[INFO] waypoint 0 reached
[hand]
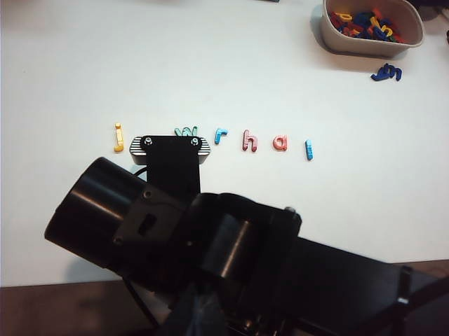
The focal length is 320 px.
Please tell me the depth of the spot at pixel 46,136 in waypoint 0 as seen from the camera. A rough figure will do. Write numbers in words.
forty-two centimetres

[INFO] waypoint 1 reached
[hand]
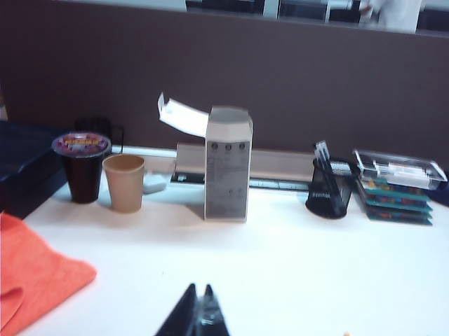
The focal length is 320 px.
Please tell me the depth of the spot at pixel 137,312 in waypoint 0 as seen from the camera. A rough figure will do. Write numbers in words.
thirty-seven centimetres

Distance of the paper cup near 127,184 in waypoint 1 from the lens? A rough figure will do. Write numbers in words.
fifty-six centimetres

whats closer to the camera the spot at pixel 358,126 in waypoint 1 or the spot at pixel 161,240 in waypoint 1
the spot at pixel 161,240 in waypoint 1

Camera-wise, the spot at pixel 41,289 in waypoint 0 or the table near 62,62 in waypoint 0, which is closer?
the spot at pixel 41,289 in waypoint 0

